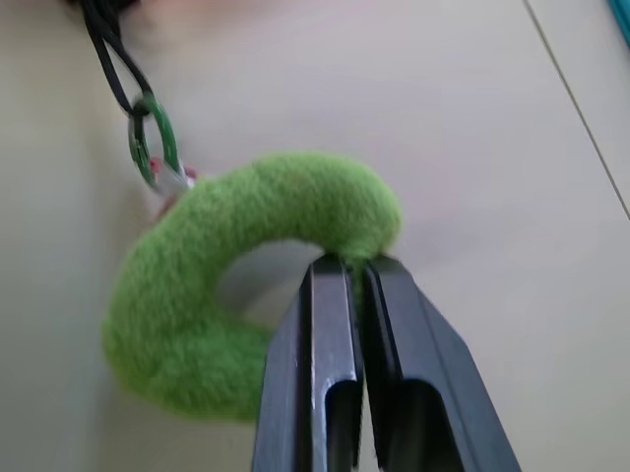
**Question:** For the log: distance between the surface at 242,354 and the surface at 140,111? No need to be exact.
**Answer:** approximately 73 millimeters

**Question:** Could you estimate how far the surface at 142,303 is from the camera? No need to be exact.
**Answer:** approximately 77 millimeters

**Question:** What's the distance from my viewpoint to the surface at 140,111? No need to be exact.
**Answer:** approximately 108 millimeters

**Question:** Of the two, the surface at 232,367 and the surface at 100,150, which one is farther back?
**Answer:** the surface at 100,150

